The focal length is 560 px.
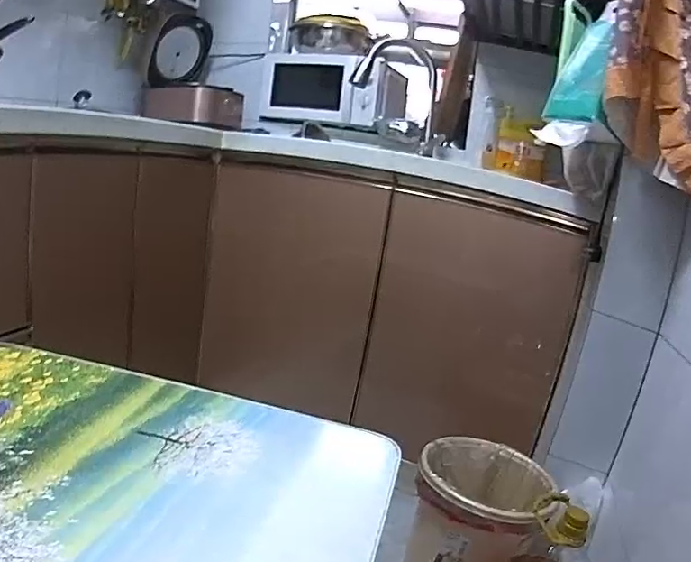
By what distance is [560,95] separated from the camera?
3.149ft

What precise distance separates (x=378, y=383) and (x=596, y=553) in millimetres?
650

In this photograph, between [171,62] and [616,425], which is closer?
[616,425]

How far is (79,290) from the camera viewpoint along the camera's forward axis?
38.83 inches

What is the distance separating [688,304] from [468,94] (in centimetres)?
111.4

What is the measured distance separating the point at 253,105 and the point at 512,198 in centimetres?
109.4

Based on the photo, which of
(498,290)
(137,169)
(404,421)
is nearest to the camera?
(137,169)

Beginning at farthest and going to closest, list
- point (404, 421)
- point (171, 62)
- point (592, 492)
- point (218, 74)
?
point (218, 74) > point (171, 62) > point (404, 421) > point (592, 492)

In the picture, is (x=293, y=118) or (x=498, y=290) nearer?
(x=498, y=290)

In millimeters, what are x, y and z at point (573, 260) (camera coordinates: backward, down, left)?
(-1151, -68, -498)

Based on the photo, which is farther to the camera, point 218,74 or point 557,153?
point 218,74

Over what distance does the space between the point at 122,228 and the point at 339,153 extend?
1.691ft

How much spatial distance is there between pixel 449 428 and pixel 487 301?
317mm

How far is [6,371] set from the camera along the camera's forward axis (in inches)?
23.55

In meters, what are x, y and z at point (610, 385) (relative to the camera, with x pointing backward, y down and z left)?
(-0.988, 0.169, -0.523)

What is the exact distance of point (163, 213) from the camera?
120.4 centimetres

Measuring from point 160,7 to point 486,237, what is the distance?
4.327 feet

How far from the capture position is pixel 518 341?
121.2cm

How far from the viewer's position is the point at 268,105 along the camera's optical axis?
189.7cm

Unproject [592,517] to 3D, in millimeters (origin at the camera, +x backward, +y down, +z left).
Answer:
(-935, 415, -499)

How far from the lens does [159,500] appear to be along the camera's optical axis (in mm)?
407

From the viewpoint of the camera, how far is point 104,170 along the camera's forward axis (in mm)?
988

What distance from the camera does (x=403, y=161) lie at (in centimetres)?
123.8
